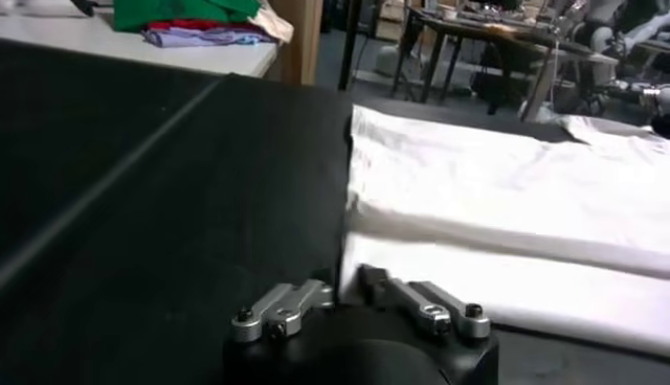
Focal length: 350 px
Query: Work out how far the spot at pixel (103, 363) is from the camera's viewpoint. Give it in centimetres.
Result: 16.9 centimetres
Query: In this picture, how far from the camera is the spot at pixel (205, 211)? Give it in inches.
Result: 10.6 inches
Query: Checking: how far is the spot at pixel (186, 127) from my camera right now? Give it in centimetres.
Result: 38.0 centimetres
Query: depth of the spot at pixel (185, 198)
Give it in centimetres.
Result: 28.0 centimetres
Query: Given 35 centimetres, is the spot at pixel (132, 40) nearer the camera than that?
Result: No
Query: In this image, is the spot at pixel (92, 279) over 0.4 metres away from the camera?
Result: No
